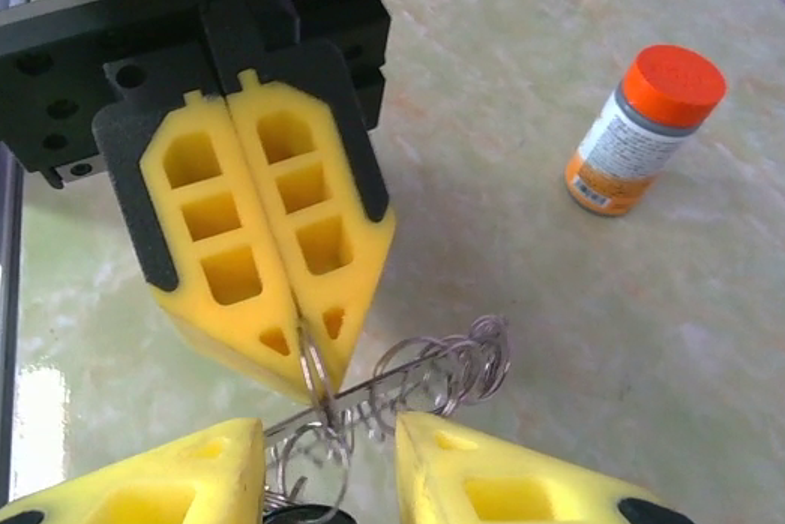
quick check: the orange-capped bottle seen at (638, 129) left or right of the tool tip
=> Right
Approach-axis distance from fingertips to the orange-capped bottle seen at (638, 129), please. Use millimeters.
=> 262 millimeters
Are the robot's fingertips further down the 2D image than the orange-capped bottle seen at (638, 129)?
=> Yes
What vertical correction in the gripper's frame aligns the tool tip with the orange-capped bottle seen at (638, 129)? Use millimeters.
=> Down: 26 millimeters
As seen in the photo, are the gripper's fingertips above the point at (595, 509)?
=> Yes
